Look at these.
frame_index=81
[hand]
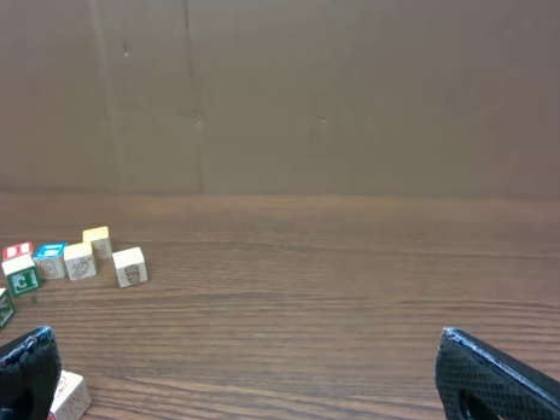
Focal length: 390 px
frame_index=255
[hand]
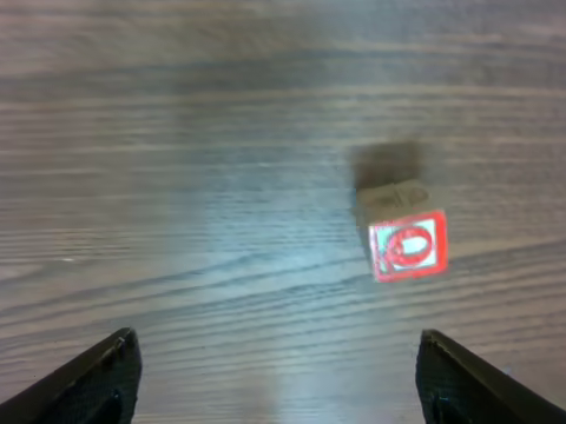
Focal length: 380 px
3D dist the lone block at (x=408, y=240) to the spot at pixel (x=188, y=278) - 11.2 cm
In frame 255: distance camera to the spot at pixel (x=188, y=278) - 19.9 cm
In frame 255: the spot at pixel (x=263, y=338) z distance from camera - 22.0 cm
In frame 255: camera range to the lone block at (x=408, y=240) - 15.1 cm
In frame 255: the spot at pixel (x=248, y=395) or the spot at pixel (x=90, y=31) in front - The spot at pixel (x=90, y=31)
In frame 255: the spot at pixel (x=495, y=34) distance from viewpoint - 14.7 cm
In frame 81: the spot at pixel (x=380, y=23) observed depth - 52.2 cm
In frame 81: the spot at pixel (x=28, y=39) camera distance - 56.1 cm
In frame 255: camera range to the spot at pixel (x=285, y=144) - 16.6 cm
